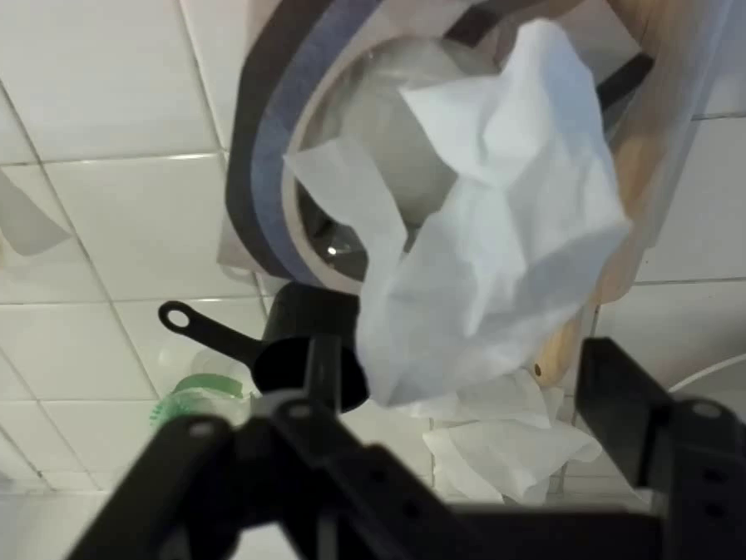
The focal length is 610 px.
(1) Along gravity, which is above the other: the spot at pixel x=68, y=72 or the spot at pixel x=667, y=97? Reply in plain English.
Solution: It's the spot at pixel x=667, y=97.
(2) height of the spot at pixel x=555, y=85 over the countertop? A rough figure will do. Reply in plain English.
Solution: Its height is 17 cm.
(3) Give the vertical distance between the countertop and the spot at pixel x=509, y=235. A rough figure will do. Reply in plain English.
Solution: Its height is 19 cm.
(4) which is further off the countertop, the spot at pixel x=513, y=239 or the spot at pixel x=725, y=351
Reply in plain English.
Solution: It's the spot at pixel x=513, y=239.
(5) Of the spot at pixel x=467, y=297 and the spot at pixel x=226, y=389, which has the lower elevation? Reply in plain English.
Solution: The spot at pixel x=226, y=389 is lower.
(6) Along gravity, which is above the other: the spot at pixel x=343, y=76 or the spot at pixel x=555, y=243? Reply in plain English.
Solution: It's the spot at pixel x=555, y=243.
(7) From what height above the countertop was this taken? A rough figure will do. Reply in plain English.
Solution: The camera is at 31 cm.
